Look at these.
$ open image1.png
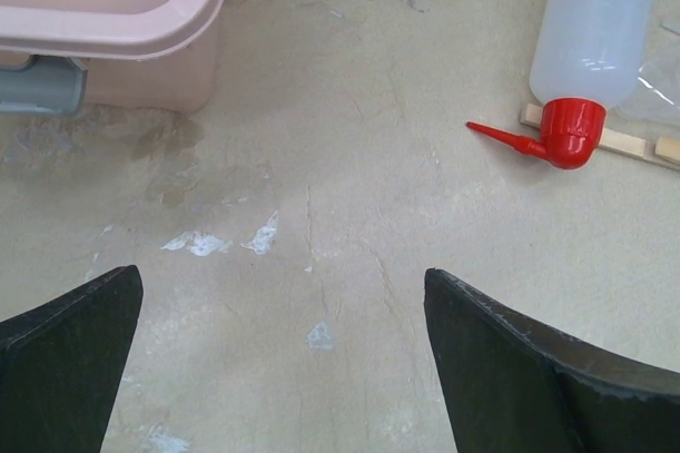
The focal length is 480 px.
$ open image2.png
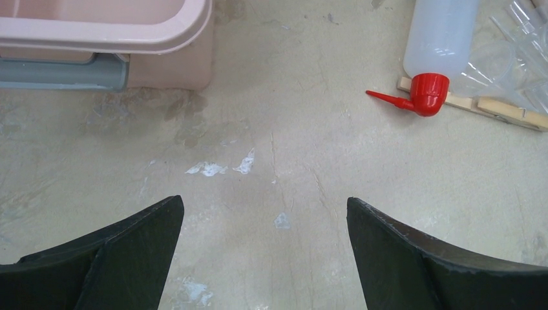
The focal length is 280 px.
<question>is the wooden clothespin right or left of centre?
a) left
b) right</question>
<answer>b</answer>
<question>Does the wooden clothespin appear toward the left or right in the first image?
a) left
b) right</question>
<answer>b</answer>
